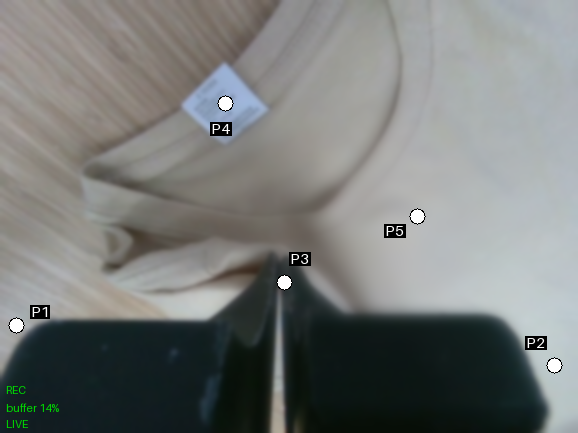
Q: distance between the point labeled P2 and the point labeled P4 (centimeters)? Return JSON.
{"estimate_cm": 41.0}
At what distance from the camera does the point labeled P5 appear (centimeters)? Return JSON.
{"estimate_cm": 23.4}
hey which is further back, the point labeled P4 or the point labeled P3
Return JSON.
{"estimate": "point labeled P4"}
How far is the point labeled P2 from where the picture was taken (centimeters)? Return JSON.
{"estimate_cm": 35.8}
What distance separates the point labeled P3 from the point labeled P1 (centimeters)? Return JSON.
{"estimate_cm": 22.5}
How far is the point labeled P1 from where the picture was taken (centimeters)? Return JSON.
{"estimate_cm": 23.5}
